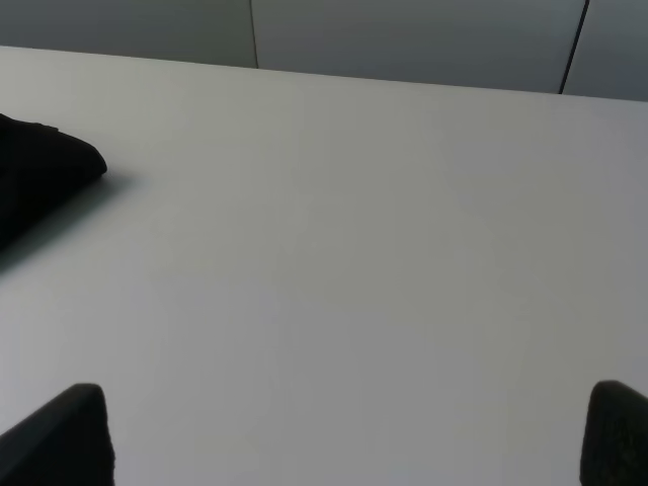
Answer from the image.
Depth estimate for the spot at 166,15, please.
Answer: Around 80.2 centimeters.
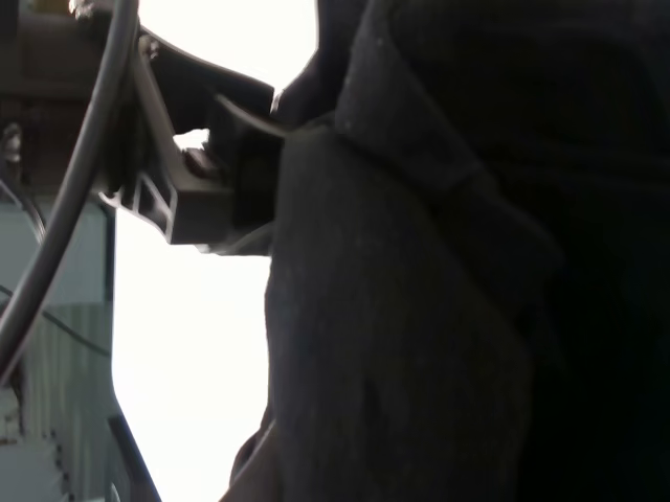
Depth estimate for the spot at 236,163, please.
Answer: Around 18.8 centimeters.
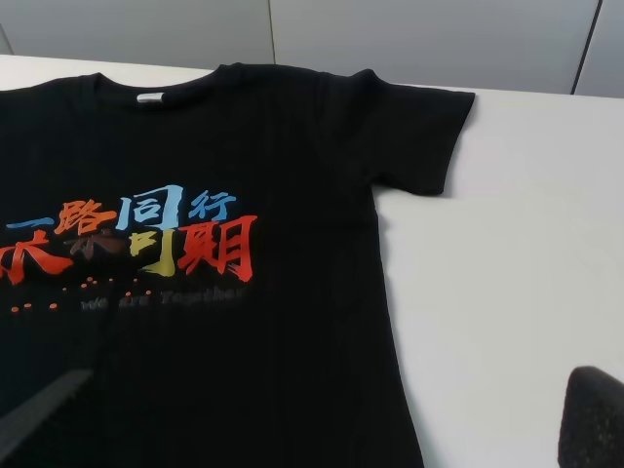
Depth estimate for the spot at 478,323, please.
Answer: Around 42.5 centimeters.
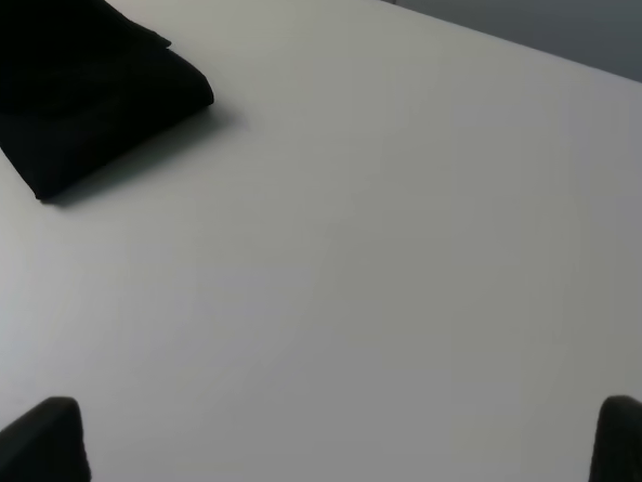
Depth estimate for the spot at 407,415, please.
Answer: Around 38.8 centimeters.
